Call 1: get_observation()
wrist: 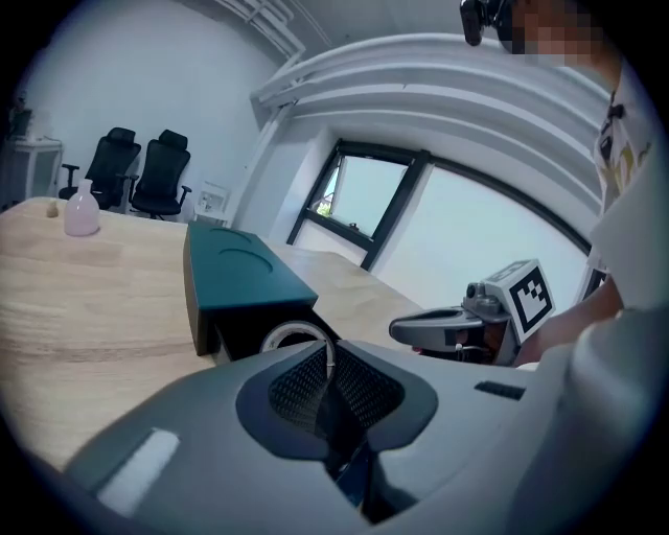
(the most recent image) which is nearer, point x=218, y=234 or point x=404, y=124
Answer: point x=218, y=234
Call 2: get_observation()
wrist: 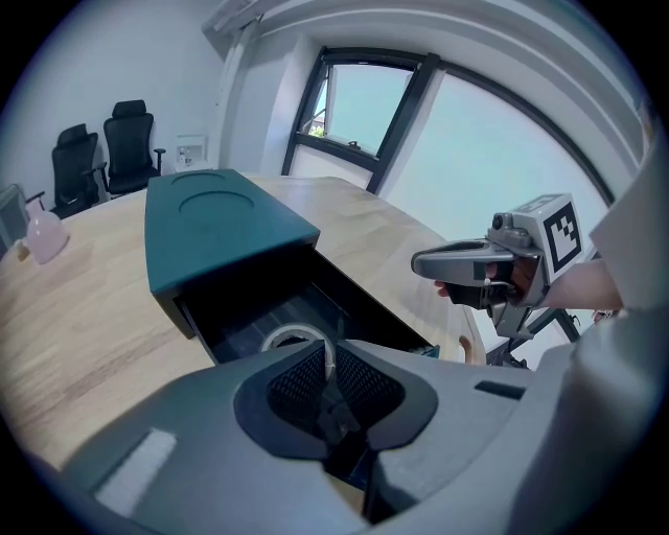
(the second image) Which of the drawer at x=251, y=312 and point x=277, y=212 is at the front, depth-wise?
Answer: drawer at x=251, y=312
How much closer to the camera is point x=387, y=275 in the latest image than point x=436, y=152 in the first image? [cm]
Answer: 68.0
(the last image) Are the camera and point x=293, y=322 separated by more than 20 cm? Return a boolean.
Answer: false
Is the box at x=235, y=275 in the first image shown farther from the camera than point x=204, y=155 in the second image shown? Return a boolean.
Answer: false
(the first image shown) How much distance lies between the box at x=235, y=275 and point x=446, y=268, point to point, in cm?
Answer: 128.3
